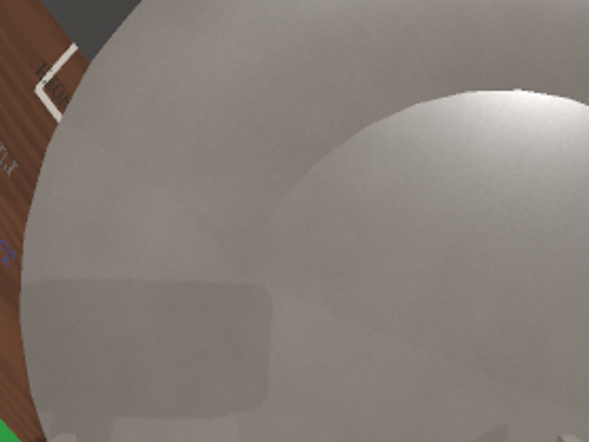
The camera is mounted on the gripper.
Q1. Let me check the distance from pixel (x=108, y=174) to the plate located at (x=435, y=269). Round it.
A1. It's about 7 cm.

Q2. So how far away from us is pixel (x=108, y=174) in this picture? Round it.
A2. I'd estimate 10 cm.

Q3. How far off is the plate located at (x=435, y=269) from whoever took this picture? Round it.
A3. The depth is 11 cm.

